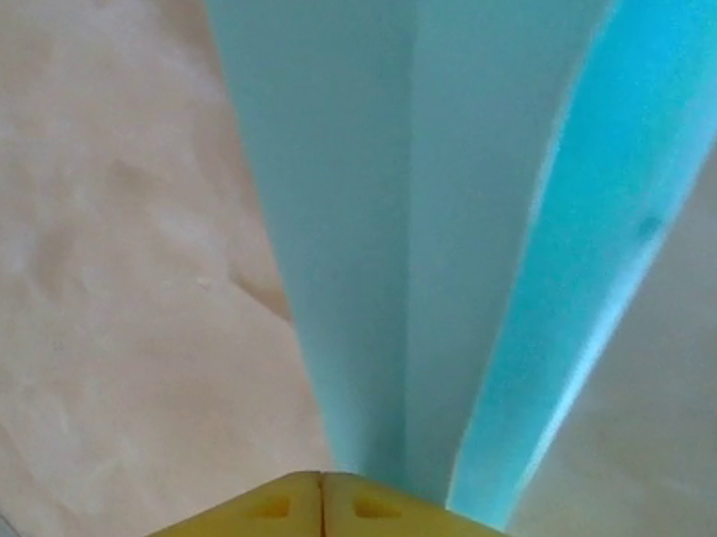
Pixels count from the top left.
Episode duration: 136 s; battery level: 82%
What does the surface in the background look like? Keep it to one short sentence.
It is a pale pinkish-beige surface with uneven, mottled markings.
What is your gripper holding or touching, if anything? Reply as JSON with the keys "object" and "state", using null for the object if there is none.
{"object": "folded blue-green sheet", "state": "at the fingertips, apparently pinched between them"}
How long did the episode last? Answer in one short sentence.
The episode lasted 136 s.
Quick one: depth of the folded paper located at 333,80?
about 0.099 metres
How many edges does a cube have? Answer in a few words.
Twelve edges.
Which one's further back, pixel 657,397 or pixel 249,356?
pixel 249,356
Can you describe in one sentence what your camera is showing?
A close-up of a folded, thin blue-green sheet of material at the tips of yellow gripper fingers, with a pale pinkish-beige surface behind it.
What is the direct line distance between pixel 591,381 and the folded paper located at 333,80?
about 0.052 metres
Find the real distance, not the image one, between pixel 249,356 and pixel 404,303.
about 0.030 metres
